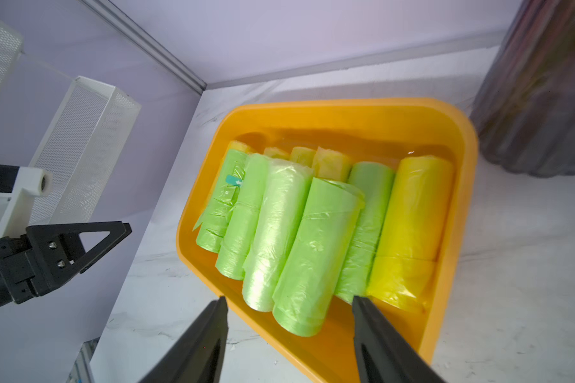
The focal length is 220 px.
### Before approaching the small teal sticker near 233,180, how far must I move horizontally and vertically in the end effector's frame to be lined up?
Left 7.2 centimetres, down 2.8 centimetres.

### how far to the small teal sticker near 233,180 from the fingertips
20.5 centimetres.

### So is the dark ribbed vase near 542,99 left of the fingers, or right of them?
Right.

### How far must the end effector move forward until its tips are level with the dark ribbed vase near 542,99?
8.8 centimetres.

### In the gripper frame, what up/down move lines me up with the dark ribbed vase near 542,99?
Up 7.3 centimetres.

